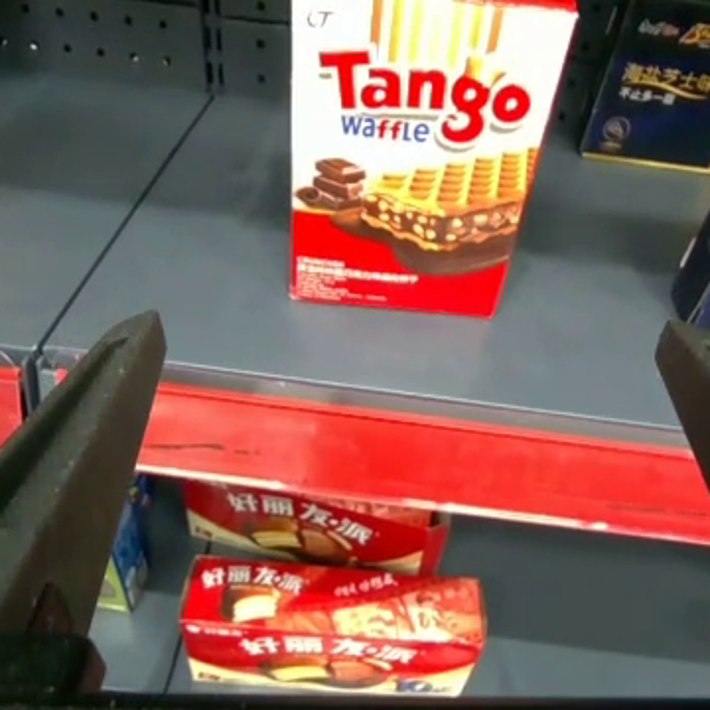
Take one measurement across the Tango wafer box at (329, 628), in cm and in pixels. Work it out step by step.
Real size ≈ 22.9 cm
Opposite edges: (181, 617), (482, 641)
Size in the image = √((482 − 181)² + (641 − 617)²) = 302 px
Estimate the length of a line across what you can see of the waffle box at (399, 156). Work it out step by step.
Real size ≈ 9.5 cm
Opposite edges: (293, 156), (537, 158)
Size in the image = √((537 − 293)² + (158 − 156)²) = 244 px
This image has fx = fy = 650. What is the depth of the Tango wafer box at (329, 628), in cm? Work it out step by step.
Depth = focal length × real size / size in the image = 650 × 22.9 / 302 = 49.3 cm
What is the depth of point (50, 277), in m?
0.302
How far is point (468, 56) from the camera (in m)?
0.224
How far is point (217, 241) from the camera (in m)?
0.332
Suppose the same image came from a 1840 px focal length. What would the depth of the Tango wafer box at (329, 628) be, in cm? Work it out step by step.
Depth = focal length × real size / size in the image = 1840 × 22.9 / 302 = 139.5 cm
